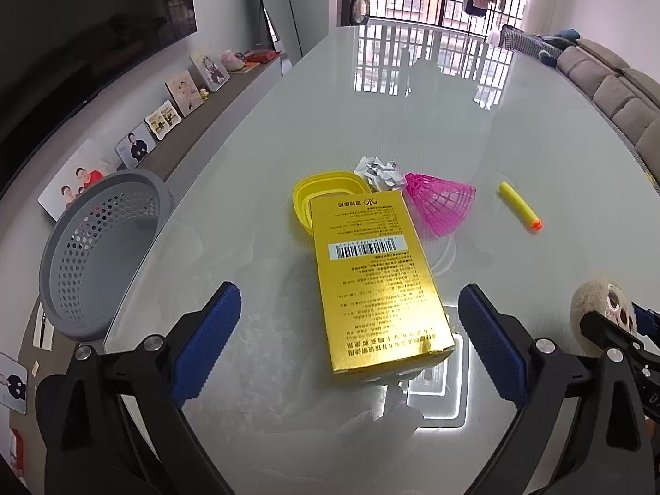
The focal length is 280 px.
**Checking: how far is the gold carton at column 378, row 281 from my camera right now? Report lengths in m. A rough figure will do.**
0.15 m

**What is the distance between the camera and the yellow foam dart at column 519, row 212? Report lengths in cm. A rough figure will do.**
28 cm

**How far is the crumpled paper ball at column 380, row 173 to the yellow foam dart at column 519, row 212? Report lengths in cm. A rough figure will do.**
17 cm

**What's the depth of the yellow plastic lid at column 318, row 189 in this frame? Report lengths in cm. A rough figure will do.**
28 cm

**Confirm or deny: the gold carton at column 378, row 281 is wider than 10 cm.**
no

